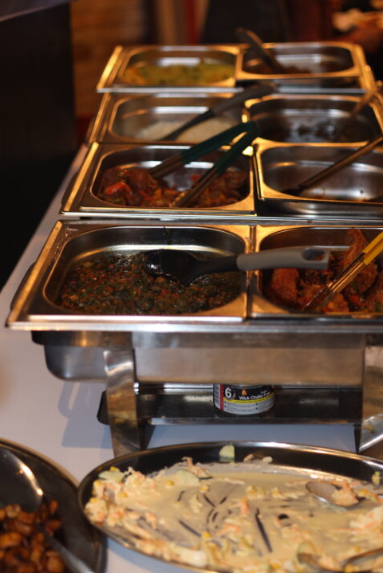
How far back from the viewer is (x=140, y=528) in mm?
900

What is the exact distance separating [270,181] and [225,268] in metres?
0.58

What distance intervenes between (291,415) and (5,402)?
0.42 metres

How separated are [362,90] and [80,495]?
1436 mm

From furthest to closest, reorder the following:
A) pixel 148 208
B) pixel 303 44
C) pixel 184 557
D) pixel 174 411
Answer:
pixel 303 44
pixel 148 208
pixel 174 411
pixel 184 557

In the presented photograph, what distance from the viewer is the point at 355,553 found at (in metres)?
0.87

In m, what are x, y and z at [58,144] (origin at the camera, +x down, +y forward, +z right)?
(-0.46, 2.64, -0.43)

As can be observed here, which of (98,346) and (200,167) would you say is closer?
(98,346)

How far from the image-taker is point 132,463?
0.99m

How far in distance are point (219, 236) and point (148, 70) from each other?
134cm

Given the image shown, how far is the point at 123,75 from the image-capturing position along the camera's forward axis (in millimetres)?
2249

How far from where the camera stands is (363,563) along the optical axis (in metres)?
0.86

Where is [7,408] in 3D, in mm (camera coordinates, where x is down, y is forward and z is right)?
(175, 1174, -264)

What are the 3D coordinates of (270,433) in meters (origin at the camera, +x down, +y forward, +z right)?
(0.20, 1.12, 0.11)

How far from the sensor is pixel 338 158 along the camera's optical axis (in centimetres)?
168

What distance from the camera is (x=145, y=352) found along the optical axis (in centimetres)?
99

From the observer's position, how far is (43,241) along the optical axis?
166 centimetres

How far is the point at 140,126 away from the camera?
2058 mm

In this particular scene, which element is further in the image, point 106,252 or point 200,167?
point 200,167

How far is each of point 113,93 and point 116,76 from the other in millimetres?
149

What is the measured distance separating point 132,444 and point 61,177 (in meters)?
1.90

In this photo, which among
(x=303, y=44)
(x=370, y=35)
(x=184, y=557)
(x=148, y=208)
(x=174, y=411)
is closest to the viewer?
(x=184, y=557)

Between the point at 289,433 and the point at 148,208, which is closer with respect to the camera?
the point at 289,433
